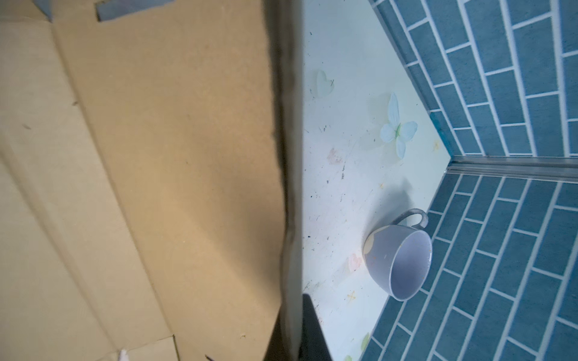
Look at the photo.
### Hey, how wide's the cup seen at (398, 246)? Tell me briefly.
Close to 0.125 m.

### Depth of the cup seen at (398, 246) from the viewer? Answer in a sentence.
It's roughly 0.323 m from the lens.

